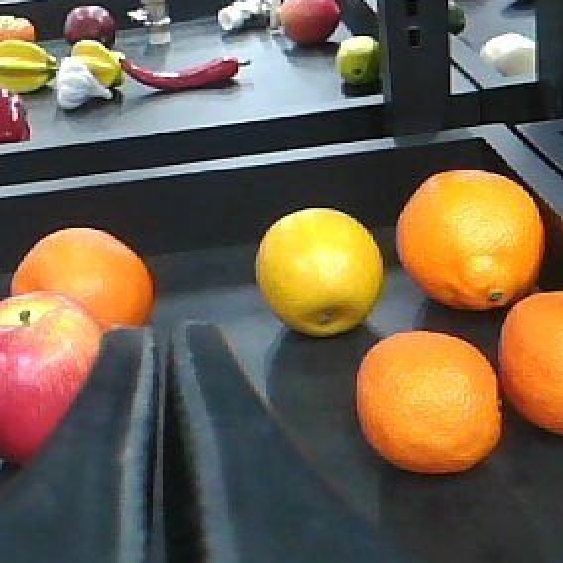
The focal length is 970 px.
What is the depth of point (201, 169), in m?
0.802
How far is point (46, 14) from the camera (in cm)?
156.3
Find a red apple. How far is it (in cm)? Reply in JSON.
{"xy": [28, 353], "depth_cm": 54.6}
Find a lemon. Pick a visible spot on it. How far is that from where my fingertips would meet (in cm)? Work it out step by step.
Where the fingertips would meet: pixel (159, 400), depth ≈ 12.0 cm
Lemon: pixel (320, 262), depth ≈ 63.6 cm
Forward = object depth - fingertip depth = 63.6 - 12.0 = 51.6 cm
Right of the fingertips ≈ 10.5 cm
Down from the fingertips ≈ 3.9 cm
Distance = sqrt(forward^2 + right^2 + down^2) = sqrt(51.6^2 + 10.5^2 + 3.9^2) = 52.8 cm
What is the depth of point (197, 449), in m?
0.087
